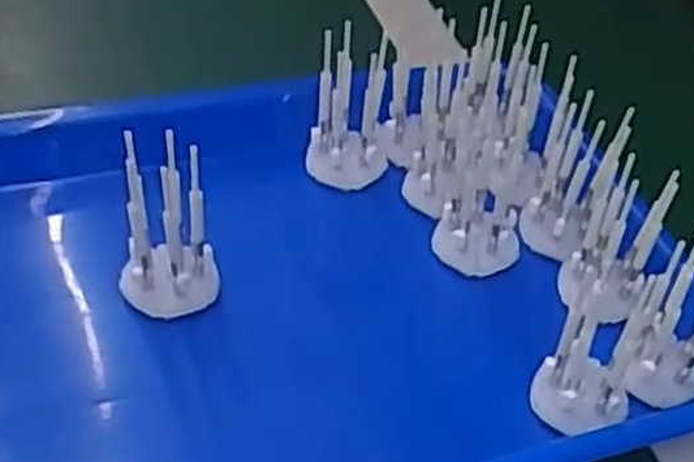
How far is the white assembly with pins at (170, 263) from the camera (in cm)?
38.3
